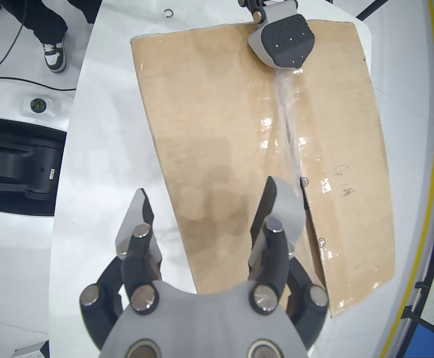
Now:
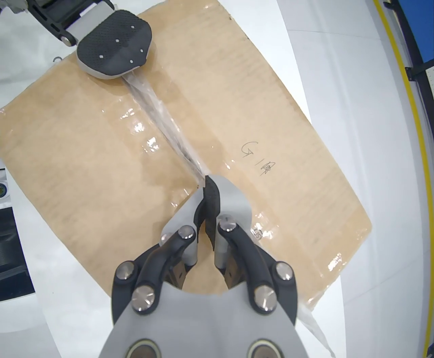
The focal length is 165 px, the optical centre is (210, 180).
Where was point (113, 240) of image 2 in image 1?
[211, 196]
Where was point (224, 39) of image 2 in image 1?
[354, 75]
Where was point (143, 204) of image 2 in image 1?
[246, 177]
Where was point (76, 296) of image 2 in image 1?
[93, 234]
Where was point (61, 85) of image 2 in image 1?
[222, 46]
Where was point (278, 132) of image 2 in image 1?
[364, 167]
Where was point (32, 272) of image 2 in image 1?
[60, 194]
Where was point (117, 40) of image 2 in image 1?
[291, 39]
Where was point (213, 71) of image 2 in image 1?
[338, 95]
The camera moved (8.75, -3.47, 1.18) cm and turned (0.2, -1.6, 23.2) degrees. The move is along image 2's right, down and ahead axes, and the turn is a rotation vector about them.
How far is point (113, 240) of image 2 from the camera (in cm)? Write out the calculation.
Same point in image 1: (211, 196)
Lens distortion: small
Without the rotation = (211, 196) rotated by (-0.2, 1.6, -23.2) degrees = (222, 194)
Disparity in x = 222 − 113 = 109 px
Pixels from centre = 222 − 210 = 12 px
Depth = (focal length × move right − pixels from centre × move ahead) ÷ disparity = (165 × 8.75 − 12 × 1.18) ÷ 109 = (1443.75 − 14.16) ÷ 109 = 1429.59 ÷ 109 = 13.1 cm
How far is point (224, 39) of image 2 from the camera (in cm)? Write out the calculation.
Same point in image 1: (354, 75)
Lens distortion: too large to triangulate
Depth by eye ≈ 14.3 cm
